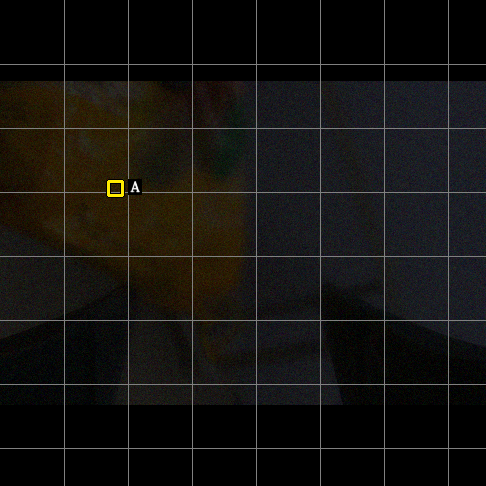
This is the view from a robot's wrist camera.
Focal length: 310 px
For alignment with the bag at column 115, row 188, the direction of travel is left.
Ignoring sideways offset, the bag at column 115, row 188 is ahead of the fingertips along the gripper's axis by seventeen millimetres.
